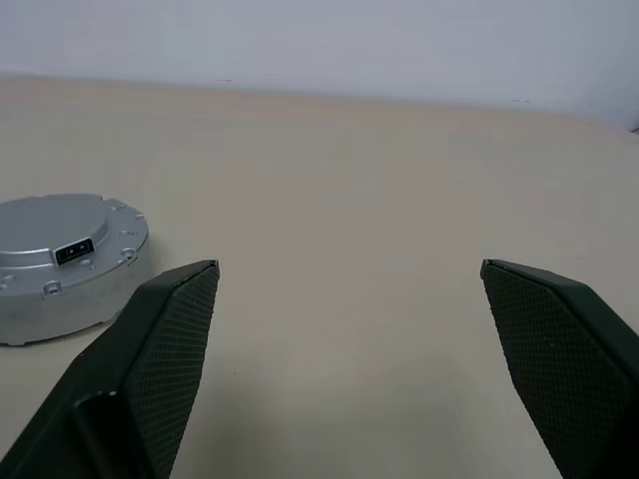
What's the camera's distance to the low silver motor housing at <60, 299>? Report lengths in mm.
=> 164mm
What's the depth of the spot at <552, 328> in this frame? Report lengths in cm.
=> 7.2cm
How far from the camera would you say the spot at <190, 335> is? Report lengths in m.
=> 0.080m
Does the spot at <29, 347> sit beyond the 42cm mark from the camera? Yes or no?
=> no
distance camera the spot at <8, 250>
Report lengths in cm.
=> 15.8cm
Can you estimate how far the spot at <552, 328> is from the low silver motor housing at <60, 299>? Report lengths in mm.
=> 178mm
